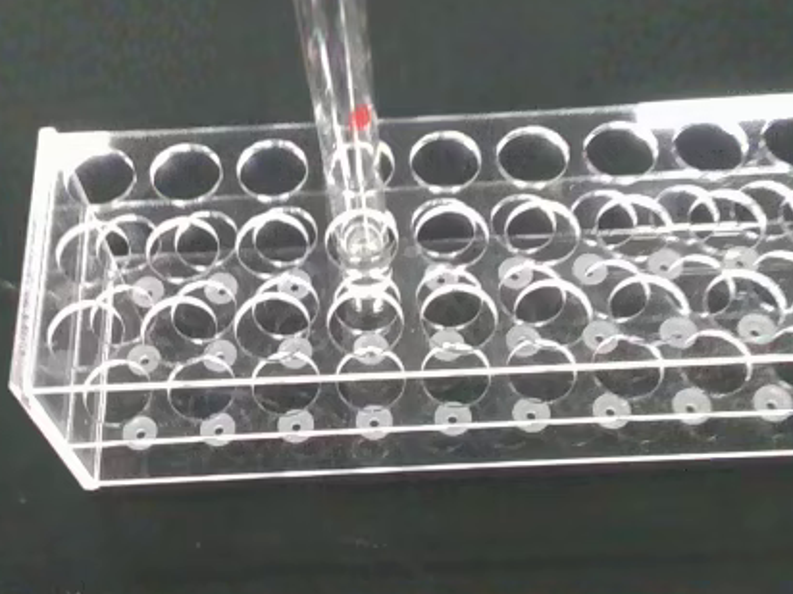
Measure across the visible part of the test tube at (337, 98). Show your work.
Actual size ≈ 1.5 cm
Opposite edges: (313, 101), (372, 94)
Size in the image = √((372 - 313)² + (101 - 94)²) = 59 px
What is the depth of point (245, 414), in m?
0.332
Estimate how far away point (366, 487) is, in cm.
35.1
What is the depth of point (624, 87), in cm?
42.1
